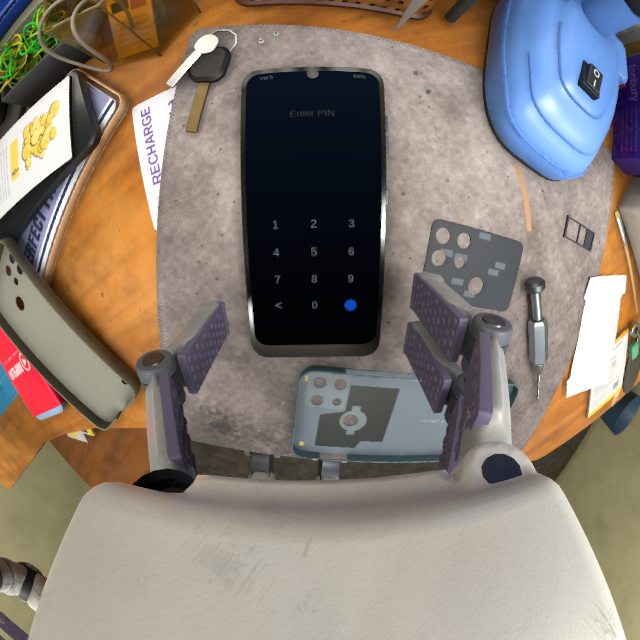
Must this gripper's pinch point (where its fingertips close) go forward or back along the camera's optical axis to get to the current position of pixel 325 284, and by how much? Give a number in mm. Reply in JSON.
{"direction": "forward", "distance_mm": 21}

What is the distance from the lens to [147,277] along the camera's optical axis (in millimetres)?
157

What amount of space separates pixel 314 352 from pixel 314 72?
155 mm

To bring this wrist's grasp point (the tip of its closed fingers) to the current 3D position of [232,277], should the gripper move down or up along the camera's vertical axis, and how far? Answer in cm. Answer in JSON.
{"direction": "up", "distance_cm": 2.7}

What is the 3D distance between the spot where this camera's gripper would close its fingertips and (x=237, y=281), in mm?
58

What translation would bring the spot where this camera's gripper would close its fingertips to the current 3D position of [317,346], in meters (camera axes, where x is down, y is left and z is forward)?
(0.012, 0.001, 0.034)

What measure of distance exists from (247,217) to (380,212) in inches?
2.65

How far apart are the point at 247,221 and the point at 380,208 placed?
6.8 centimetres

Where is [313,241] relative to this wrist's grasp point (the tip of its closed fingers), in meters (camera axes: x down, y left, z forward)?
(-0.043, 0.002, 0.013)

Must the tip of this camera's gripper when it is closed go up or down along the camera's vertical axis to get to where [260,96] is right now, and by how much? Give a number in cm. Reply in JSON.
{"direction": "up", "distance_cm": 11.6}

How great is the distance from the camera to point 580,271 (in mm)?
154

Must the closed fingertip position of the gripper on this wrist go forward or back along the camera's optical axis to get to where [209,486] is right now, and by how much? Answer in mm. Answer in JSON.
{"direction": "back", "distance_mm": 91}

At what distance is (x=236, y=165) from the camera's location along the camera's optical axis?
0.134 m

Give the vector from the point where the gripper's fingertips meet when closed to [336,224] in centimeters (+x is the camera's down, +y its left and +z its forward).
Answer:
(-5.1, -0.9, 1.0)

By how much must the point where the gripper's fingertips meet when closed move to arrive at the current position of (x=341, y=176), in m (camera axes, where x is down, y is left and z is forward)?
(-0.074, -0.011, 0.001)

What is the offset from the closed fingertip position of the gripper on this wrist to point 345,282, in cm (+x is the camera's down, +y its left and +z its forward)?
(-2.3, -1.4, 2.1)

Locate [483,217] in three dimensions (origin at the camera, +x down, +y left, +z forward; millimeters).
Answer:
(-60, -96, 144)

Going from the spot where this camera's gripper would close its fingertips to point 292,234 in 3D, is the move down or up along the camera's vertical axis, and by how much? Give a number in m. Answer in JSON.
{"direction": "up", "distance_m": 0.046}

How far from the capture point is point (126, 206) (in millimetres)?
141

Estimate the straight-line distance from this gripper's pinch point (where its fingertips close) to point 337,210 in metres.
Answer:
0.059
